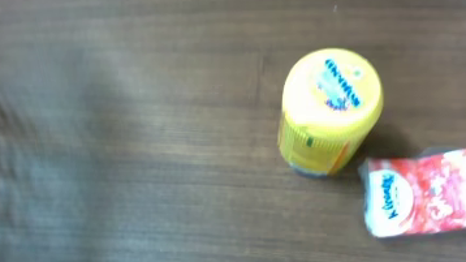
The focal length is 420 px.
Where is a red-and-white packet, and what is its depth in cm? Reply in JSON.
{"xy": [426, 190], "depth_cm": 27.3}
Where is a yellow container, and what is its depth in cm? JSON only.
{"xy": [333, 98], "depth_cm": 23.5}
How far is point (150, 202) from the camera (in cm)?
32.9
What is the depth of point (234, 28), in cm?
37.4
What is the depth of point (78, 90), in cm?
37.2
